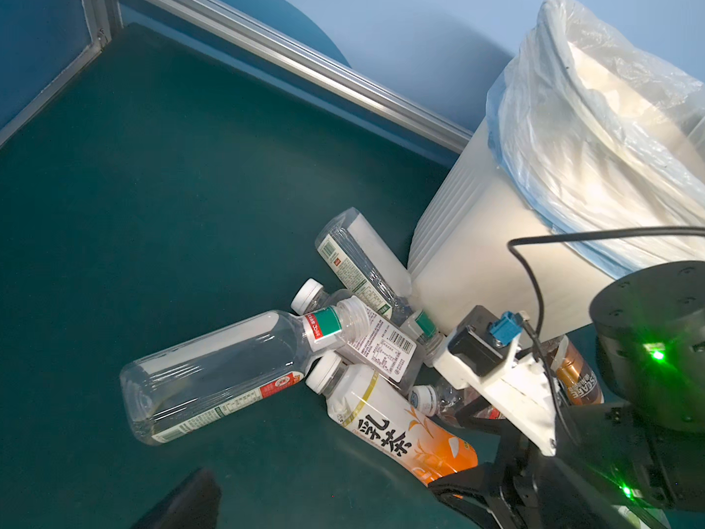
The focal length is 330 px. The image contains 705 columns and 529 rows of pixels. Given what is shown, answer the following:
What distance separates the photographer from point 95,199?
0.371 m

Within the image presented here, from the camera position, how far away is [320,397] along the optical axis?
0.344 metres

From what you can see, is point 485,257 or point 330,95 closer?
point 485,257

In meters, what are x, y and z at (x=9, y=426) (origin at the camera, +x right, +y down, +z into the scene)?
(-0.257, 0.113, 0.258)

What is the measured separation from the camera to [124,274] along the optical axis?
1.122 feet

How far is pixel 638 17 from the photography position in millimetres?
452

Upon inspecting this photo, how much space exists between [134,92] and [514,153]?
47.4 cm

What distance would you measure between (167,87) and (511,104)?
45.1 cm

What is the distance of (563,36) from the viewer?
0.823ft

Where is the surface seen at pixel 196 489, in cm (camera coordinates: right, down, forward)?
(-3.9, 5.3, 8.2)

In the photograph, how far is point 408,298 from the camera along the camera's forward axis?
0.388m

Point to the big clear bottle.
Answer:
[225,371]

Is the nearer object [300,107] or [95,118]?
[95,118]

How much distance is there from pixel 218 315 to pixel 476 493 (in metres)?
0.281

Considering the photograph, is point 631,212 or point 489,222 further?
point 489,222

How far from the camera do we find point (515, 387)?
0.660ft

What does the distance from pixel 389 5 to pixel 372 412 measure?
500 millimetres

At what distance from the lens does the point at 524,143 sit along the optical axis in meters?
0.250
